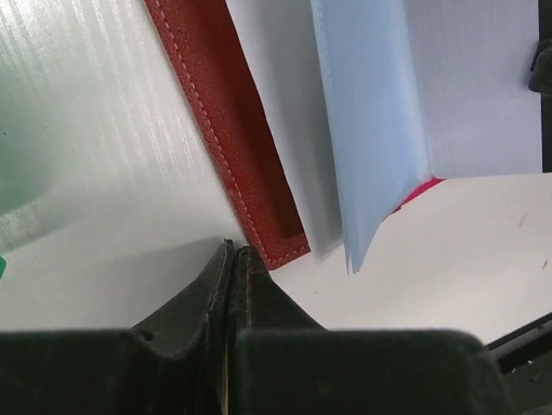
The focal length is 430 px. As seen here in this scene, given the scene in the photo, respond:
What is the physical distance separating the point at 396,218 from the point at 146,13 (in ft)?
0.387

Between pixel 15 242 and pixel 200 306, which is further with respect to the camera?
pixel 15 242

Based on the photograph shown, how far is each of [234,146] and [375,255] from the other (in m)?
0.078

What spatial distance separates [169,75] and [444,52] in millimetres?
86

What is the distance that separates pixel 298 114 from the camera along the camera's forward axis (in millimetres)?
134

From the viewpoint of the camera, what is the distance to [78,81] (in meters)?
0.114

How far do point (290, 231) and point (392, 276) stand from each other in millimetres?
57

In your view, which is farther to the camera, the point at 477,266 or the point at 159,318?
the point at 477,266

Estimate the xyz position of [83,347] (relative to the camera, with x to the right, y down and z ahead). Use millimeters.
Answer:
(-15, 11, 32)

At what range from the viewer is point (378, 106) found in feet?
0.439

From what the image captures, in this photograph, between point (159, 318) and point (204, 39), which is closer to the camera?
point (159, 318)

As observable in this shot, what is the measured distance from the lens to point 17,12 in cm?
10.4

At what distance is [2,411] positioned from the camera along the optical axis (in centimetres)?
2.9

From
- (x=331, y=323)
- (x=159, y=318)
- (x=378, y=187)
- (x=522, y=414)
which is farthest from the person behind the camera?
(x=522, y=414)

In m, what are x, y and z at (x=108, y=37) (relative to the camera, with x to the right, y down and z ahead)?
(-0.046, -0.046, 0.113)

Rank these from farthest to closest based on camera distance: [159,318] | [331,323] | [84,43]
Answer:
[331,323]
[84,43]
[159,318]

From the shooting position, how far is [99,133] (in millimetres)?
121

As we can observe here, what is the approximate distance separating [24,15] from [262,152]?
0.076 metres

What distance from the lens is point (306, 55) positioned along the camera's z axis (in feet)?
0.417

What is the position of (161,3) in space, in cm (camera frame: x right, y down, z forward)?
(-3.1, -5.6, 11.4)

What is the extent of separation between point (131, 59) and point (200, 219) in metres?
0.055

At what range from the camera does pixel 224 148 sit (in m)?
0.135

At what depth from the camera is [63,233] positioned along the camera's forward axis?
12.8cm
